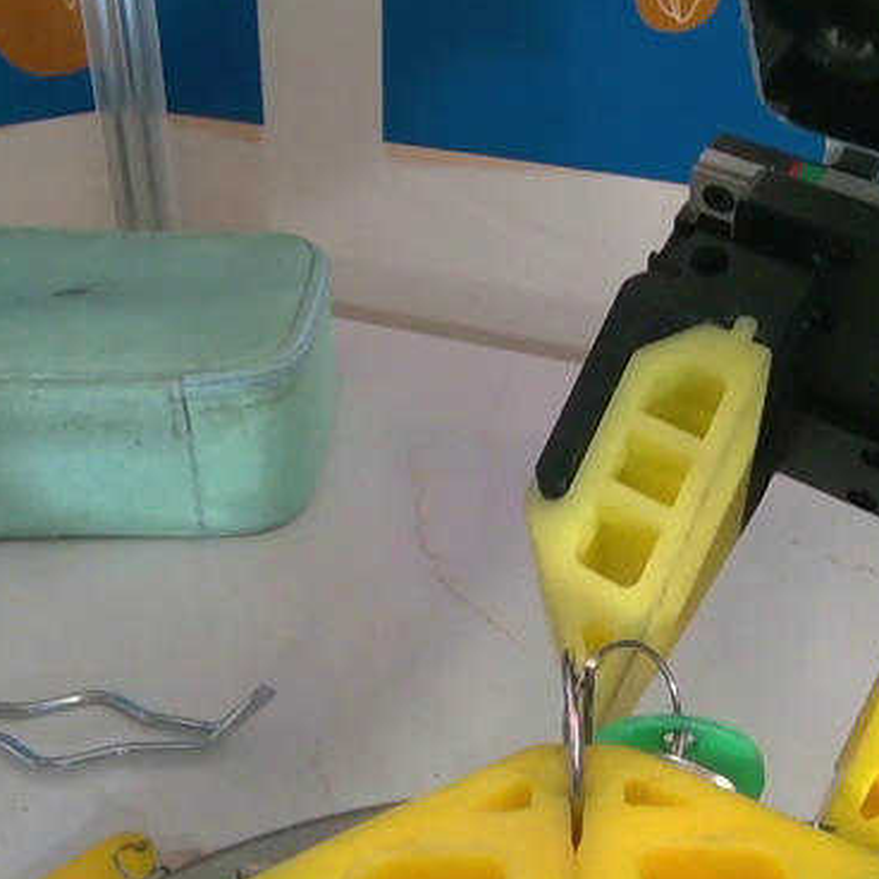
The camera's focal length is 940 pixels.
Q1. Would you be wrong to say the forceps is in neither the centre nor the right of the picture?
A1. no

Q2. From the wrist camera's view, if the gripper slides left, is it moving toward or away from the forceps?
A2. toward

